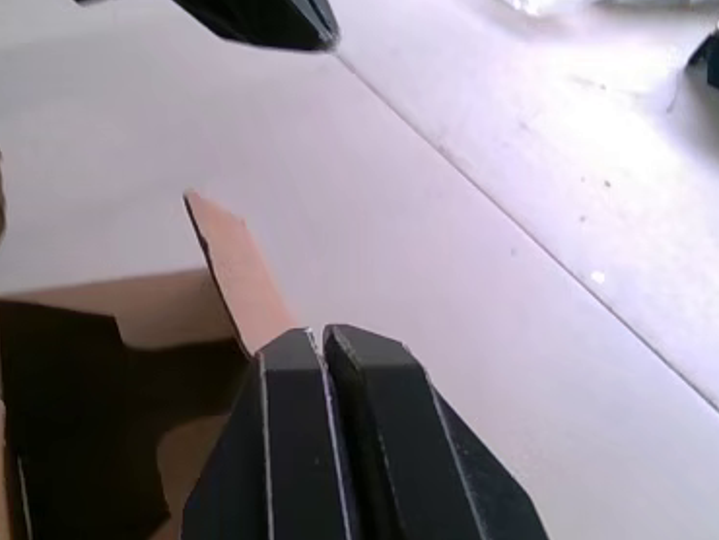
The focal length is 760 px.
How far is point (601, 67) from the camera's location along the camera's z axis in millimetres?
460

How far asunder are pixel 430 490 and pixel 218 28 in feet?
0.565

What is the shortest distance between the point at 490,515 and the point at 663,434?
21.7 centimetres

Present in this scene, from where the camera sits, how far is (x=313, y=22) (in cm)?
19.2

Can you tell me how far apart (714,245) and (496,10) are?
0.772 ft

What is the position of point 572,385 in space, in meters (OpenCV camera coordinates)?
(0.073, 0.041, 0.272)

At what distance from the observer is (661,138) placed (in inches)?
16.02

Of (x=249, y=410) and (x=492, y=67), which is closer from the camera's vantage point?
(x=249, y=410)

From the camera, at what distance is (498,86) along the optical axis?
1.427 feet

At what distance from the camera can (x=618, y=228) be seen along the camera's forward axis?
1.134 feet

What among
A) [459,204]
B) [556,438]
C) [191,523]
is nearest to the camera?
[191,523]

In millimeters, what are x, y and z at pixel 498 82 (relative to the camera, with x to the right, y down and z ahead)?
(75, -103, 439)

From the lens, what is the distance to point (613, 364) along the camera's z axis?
0.282m

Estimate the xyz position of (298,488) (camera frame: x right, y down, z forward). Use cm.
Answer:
(-0.5, 1.9, 6.2)

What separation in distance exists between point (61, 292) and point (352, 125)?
22.6cm

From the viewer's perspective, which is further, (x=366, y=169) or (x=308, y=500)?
(x=366, y=169)

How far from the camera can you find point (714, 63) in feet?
1.480

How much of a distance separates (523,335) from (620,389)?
0.038 metres

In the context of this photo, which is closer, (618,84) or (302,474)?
(302,474)

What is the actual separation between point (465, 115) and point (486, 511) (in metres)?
0.361

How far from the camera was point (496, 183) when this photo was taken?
36.4cm

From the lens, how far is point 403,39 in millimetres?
467

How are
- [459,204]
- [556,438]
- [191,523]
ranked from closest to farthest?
[191,523] → [556,438] → [459,204]
